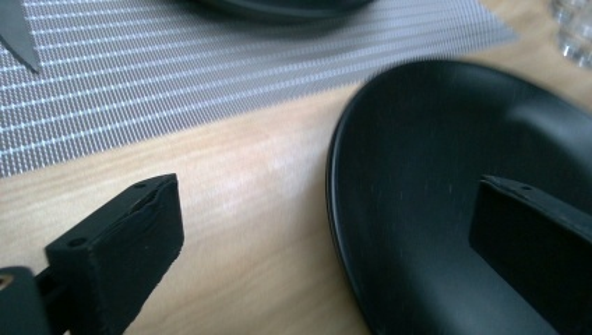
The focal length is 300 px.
Question: Measured from the camera, is pixel (x=543, y=73) farther than pixel (x=362, y=34)?
Answer: Yep

Question: Has pixel (x=511, y=165) got more than 10 centimetres of space between it and the camera?
Answer: Yep

Question: I want to know how far pixel (x=550, y=62) is from the camera. In cm, please.
Answer: 29.9 centimetres

Question: How far off is pixel (x=508, y=137) from whoever took this picture in cm?
Answer: 19.1 centimetres

Question: Would you say pixel (x=175, y=279) or pixel (x=245, y=177) is farther from the camera?
Answer: Pixel (x=245, y=177)

